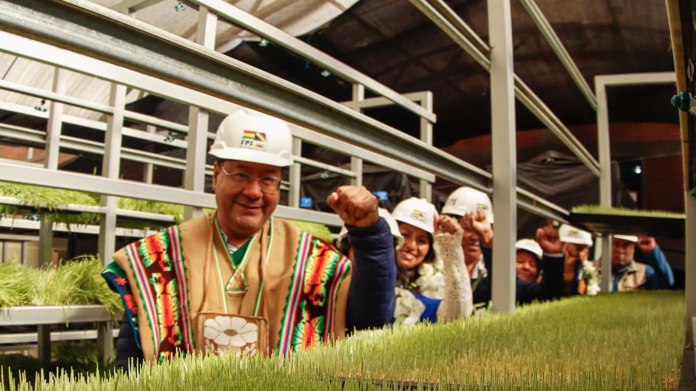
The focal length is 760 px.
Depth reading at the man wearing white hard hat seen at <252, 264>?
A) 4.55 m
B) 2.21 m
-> B
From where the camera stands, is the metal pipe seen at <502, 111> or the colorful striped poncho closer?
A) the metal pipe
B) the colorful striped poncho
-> B
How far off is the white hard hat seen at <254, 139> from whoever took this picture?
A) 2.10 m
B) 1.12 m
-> A
